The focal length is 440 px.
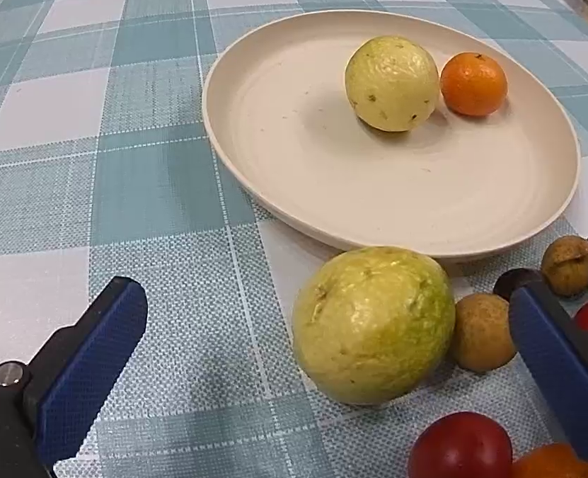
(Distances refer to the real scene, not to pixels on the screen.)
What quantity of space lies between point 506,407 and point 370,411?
51 mm

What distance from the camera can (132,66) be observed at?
0.831 feet

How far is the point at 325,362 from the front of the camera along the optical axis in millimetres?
116

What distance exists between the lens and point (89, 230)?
17.6 cm

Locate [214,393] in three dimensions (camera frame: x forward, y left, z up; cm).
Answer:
(14.1, 2.7, -5.3)

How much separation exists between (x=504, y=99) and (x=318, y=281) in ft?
0.57

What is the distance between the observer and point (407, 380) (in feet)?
0.37

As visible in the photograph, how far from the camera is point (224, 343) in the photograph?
15.2cm

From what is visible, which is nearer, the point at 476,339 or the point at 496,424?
the point at 496,424

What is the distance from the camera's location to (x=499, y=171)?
0.680 feet

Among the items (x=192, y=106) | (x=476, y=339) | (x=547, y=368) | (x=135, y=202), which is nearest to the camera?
(x=547, y=368)

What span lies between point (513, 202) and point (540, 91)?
0.271ft

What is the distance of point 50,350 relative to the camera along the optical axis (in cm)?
8.1

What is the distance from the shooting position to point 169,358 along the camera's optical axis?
0.482 feet

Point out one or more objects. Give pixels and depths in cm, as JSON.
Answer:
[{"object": "yellow guava", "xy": [393, 83], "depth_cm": 18.6}, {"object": "bigger green-yellow guava", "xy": [373, 324], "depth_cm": 11.1}, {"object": "cream plate", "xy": [311, 165], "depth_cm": 20.2}, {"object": "blue-and-white checked cloth", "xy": [56, 151], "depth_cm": 20.4}, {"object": "orange", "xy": [474, 83], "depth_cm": 21.0}]

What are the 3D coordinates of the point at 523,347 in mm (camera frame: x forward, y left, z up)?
(99, -58, -31)

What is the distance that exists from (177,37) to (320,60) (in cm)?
10.9

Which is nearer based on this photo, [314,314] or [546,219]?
[314,314]
